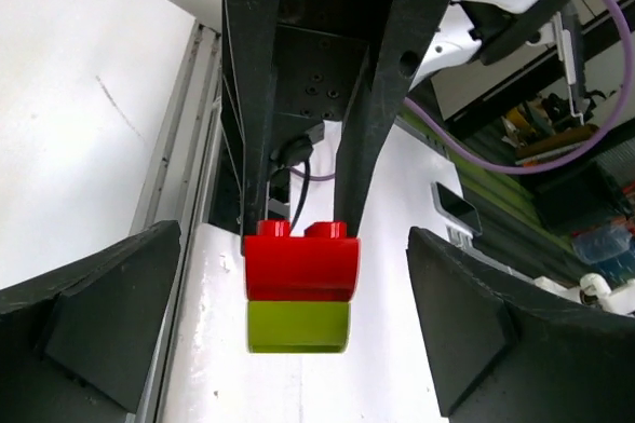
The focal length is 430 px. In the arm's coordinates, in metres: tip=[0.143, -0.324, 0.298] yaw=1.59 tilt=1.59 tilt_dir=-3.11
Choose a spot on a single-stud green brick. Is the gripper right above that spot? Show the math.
Single-stud green brick: at (280, 326)
Going straight down, the gripper lands at: (77, 398)
Gap right in the picture ≈ -0.002 m
Gap up in the picture ≈ -0.034 m, ignoring height (the point only appears above the landing spot because of the viewpoint)
Picture right, in the arm's axes = (cos(yaw), sin(yaw)) = (cos(1.59), sin(1.59)) = (-0.019, 1.000)
Picture up, in the arm's axes = (-sin(yaw), cos(yaw)) = (-1.000, -0.019)
Move = gap right · picture right + gap up · picture up = -0.002 · (-0.019, 1.000) + (-0.034) · (-1.000, -0.019) = (0.034, -0.001) m
New position = tip + move = (0.143, -0.324) + (0.034, -0.001) = (0.177, -0.325) m
Length of the move = √(0.034² + (-0.001)²) = 0.034 m
Lined up (within 0.02 m)? 0.034 ≥ 0.02, so no
